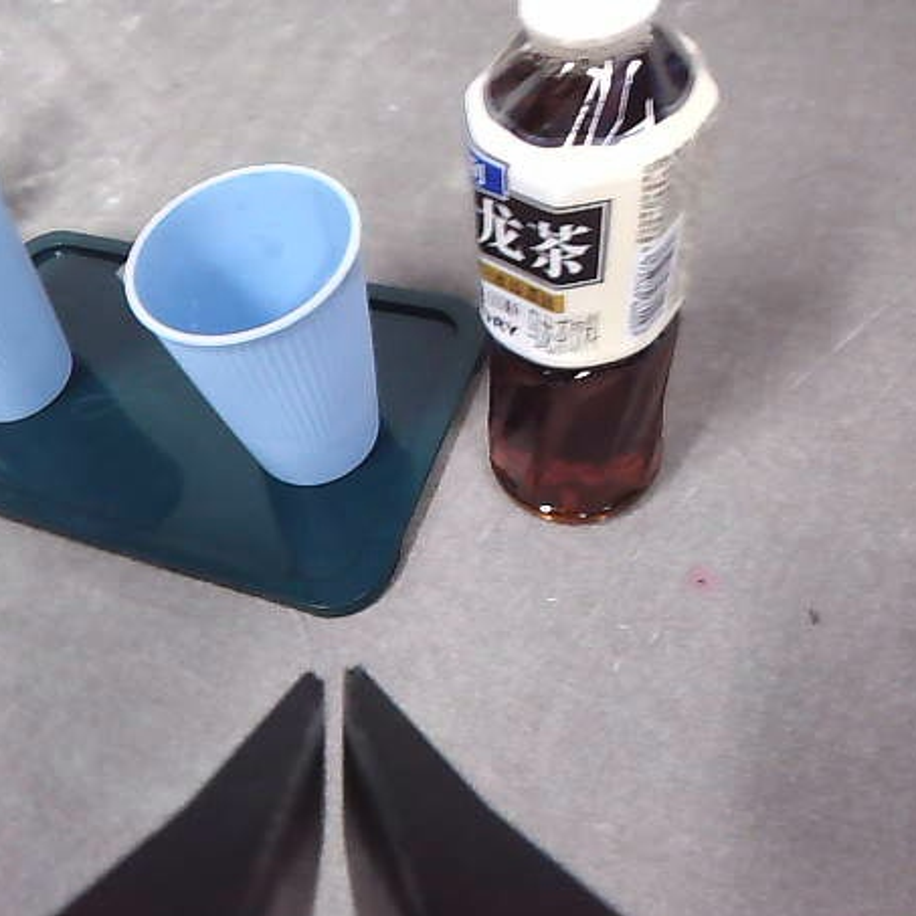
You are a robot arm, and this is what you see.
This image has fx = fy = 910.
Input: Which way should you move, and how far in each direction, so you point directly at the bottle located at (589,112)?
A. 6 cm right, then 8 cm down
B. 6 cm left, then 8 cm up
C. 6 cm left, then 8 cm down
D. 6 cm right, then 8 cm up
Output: D
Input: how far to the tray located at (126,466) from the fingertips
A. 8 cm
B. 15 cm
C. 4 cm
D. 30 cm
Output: D
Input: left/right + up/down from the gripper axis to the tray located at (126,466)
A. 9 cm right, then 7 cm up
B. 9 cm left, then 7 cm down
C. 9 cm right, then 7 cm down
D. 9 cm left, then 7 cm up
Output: B
